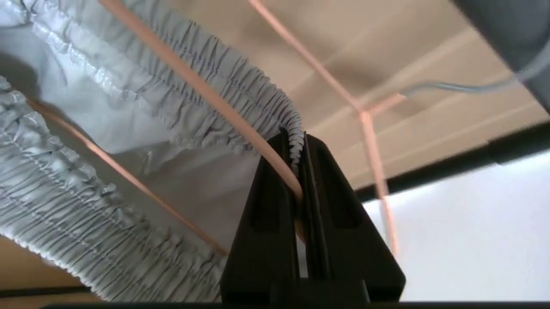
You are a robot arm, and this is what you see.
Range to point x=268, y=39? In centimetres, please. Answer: Approximately 45.3 cm.
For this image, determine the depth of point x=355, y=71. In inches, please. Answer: Approximately 21.3 in.
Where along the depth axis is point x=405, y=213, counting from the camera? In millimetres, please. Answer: Approximately 1017 mm.
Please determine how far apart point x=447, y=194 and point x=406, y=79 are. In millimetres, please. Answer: Approximately 537 mm.
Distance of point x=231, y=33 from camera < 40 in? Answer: Yes.
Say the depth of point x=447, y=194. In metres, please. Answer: Approximately 0.908 m.
